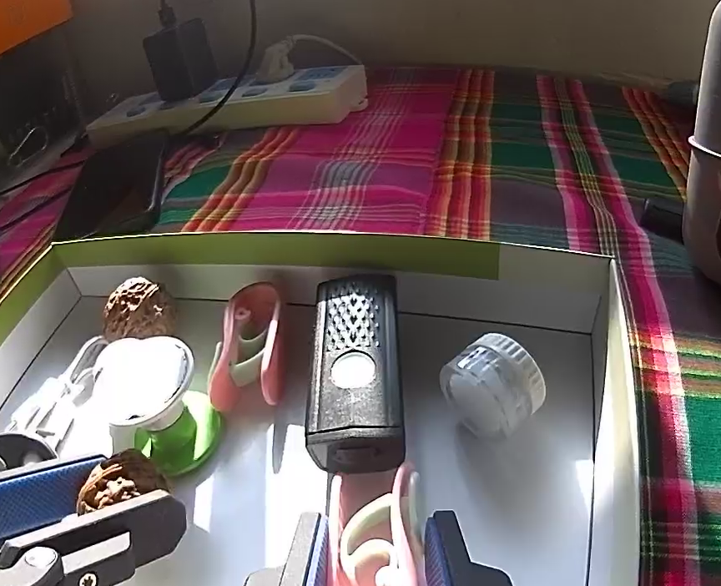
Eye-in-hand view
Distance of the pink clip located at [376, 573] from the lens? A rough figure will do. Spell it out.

Four inches.

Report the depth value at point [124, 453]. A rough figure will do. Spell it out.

Five inches.

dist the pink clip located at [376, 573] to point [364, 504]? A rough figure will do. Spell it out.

One inch.

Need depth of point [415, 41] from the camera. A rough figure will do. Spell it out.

Eighteen inches.

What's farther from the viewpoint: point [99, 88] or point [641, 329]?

Point [99, 88].

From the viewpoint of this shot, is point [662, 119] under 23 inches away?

Yes.

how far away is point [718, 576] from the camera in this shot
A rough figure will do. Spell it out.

Four inches.

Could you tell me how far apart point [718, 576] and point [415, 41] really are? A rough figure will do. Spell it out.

Nineteen inches.

